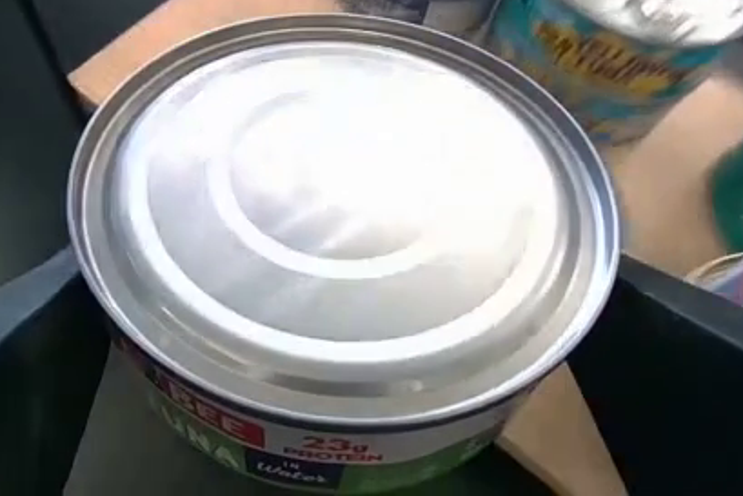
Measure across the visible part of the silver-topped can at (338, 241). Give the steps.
Physical size ~ 8.1 cm
Edge pixels: (136, 361), (562, 111)
Size in pixels = sqrt((562 - 136)**2 + (361 - 111)**2) = 494 px
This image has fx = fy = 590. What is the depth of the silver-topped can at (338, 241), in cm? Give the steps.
Distance = focal length * physical size / size in pixels = 590 * 8.1 / 494 = 9.7 cm
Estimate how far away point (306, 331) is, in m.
0.081
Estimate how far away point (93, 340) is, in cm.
9.1
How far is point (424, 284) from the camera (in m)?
0.085
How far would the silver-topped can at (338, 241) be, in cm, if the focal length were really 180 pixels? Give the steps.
Distance = focal length * physical size / size in pixels = 180 * 8.1 / 494 = 3.0 cm
